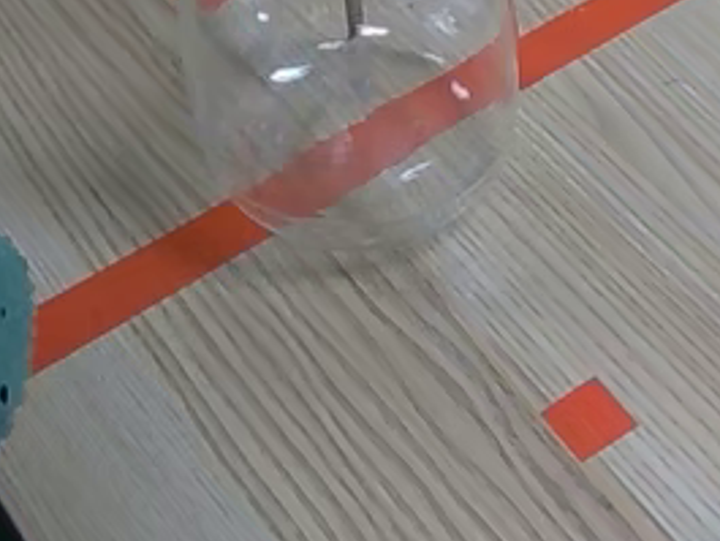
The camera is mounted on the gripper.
1. Can you tell if point 273,507 is more than 41 cm away from the camera?
No.
2. What's the camera depth reading for point 634,365? Reply in plain English.
The z-distance from the camera to point 634,365 is 29.8 cm.
3. how far away is point 680,460 from the camera in this shot
Reply in plain English.
In this image, the depth of point 680,460 is roughly 28.1 cm.
4. What depth would a depth sensor at the camera report for point 332,129? Reply in plain English.
The scene depth at point 332,129 is 27.1 cm.
